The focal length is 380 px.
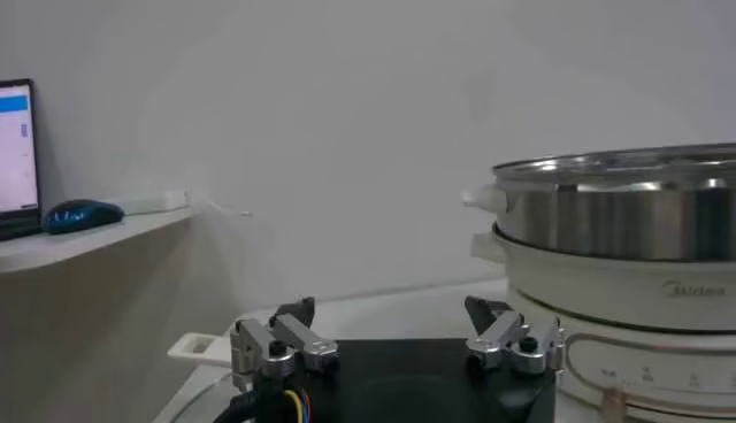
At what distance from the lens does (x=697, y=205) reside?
0.879 ft

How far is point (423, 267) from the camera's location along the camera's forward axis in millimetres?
698

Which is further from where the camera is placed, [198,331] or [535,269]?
[198,331]

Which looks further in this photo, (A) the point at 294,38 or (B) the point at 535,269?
(A) the point at 294,38

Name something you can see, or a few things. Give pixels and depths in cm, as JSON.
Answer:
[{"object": "steamer", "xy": [615, 218], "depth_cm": 29.4}]

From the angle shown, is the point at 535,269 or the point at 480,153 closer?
the point at 535,269

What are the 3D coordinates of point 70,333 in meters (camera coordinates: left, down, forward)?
(0.551, 0.215, 0.696)

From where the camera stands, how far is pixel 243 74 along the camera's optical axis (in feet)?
2.069

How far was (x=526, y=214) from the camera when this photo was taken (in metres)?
0.356

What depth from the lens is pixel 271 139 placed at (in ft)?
2.131

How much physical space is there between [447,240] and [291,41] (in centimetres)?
43.3

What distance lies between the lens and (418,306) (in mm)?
638

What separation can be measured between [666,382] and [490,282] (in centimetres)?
39.6

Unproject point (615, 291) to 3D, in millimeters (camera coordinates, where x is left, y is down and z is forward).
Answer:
(-201, 60, 305)

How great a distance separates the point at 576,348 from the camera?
33.6 centimetres

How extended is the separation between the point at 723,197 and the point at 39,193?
0.871 metres

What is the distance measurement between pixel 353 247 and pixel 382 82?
0.290 metres

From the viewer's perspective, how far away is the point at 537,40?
62.9 centimetres
